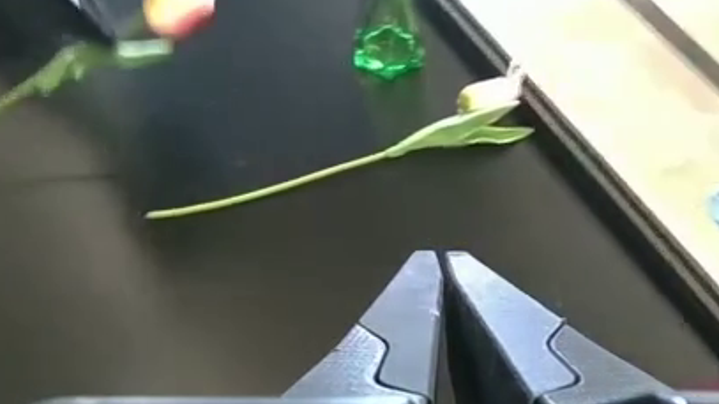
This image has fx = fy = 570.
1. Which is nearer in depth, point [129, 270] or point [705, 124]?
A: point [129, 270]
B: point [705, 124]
A
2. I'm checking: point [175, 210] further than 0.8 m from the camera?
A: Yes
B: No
B
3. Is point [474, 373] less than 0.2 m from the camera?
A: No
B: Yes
B
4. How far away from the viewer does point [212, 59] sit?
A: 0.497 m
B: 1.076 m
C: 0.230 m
A
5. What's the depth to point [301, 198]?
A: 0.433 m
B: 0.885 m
A
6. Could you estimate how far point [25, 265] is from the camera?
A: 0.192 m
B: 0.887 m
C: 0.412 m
C
